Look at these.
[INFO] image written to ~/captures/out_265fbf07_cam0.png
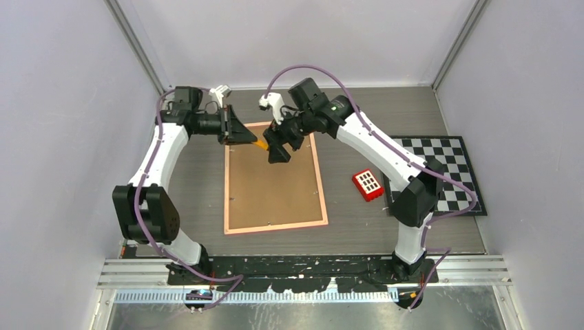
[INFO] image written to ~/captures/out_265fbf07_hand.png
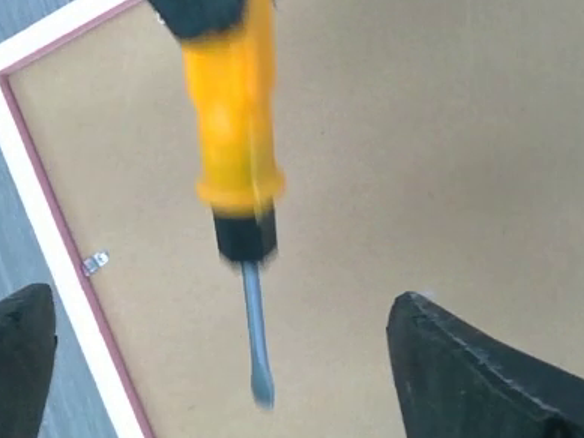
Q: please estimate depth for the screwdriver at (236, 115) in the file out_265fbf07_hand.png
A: It's about 12.4 centimeters away.
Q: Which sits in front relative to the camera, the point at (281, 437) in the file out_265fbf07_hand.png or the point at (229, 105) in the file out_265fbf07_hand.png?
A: The nearer one is the point at (229, 105) in the file out_265fbf07_hand.png.
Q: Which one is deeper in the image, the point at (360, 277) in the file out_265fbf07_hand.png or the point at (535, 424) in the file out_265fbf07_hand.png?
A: Looks like the point at (360, 277) in the file out_265fbf07_hand.png.
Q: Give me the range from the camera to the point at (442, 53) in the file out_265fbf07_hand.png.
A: About 35.4 centimeters from the camera.
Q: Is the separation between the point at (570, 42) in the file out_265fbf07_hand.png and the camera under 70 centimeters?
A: Yes.
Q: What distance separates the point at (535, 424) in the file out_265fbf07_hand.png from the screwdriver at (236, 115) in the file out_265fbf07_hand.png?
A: About 7.4 centimeters.
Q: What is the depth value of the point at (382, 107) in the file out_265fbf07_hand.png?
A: It's about 36.0 centimeters away.
